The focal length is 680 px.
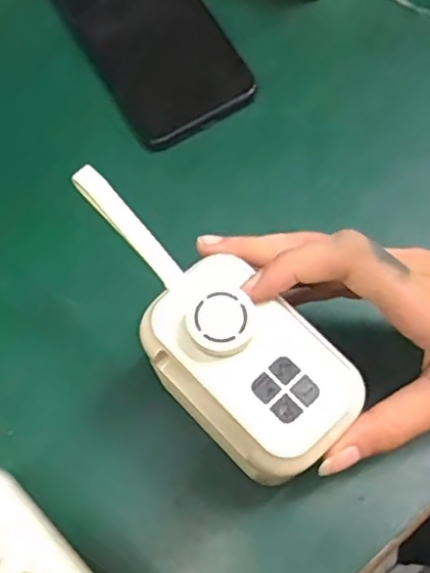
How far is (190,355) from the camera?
255mm

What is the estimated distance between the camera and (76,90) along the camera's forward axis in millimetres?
400

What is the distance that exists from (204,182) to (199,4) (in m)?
0.11

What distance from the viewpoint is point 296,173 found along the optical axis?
1.318 ft

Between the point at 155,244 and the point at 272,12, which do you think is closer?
the point at 155,244

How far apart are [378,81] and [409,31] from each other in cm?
3.8

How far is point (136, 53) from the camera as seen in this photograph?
410 millimetres

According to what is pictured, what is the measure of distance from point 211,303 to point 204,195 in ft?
0.52

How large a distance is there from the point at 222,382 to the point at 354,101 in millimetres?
226

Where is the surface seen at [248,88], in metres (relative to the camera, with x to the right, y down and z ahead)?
(0.019, -0.113, 0.397)

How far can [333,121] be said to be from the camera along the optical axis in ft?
1.33

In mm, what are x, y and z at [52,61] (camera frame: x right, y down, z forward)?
(-96, -132, 407)

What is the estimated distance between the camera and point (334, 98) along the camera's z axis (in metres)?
0.41

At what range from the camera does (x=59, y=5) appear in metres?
0.42

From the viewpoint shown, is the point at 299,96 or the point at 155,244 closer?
the point at 155,244

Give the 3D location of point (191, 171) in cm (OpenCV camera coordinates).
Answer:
(-1.4, -6.6, 39.4)

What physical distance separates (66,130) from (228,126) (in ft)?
0.30

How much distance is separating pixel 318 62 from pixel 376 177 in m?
0.08

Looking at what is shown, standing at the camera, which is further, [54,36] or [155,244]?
[54,36]

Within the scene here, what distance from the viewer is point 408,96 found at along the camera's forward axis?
40.2 cm

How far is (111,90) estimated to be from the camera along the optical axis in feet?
1.34
